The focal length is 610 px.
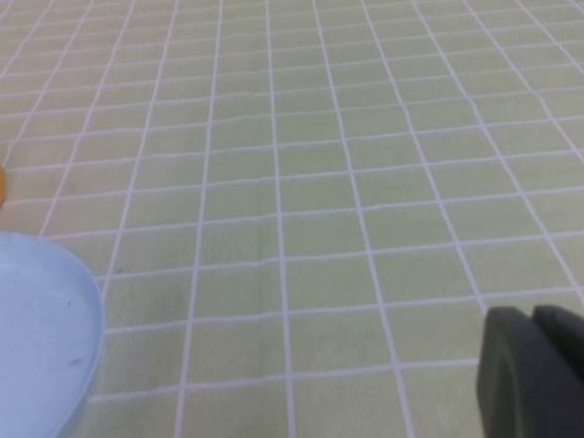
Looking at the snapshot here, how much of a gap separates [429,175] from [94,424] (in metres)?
0.255

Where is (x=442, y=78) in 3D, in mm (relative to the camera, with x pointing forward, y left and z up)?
(515, -124, 116)

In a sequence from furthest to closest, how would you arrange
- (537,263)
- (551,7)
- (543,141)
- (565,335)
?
(551,7)
(543,141)
(537,263)
(565,335)

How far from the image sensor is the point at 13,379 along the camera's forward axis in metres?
0.293

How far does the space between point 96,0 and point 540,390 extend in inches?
28.41

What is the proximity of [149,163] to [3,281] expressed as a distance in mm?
137

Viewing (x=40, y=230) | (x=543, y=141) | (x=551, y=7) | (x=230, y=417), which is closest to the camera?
(x=230, y=417)

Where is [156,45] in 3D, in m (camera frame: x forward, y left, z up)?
(0.602, 0.130, 0.167)

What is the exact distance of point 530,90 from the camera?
1.607 ft

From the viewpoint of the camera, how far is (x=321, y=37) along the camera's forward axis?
594 mm

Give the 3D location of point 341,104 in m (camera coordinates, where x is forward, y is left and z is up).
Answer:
(0.492, -0.039, 0.091)

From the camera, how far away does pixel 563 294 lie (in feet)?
1.058

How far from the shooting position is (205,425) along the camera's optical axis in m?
0.274

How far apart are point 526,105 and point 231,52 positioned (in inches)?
10.50

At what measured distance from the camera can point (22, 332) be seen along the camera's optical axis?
31.5 centimetres

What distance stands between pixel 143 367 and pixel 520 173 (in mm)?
267

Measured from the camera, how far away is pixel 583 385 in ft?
0.284

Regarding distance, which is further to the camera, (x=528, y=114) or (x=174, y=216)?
(x=528, y=114)

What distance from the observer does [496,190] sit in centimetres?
39.4

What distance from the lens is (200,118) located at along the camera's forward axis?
1.601 feet

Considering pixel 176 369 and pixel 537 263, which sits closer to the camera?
pixel 176 369

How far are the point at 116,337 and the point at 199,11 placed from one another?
0.446m
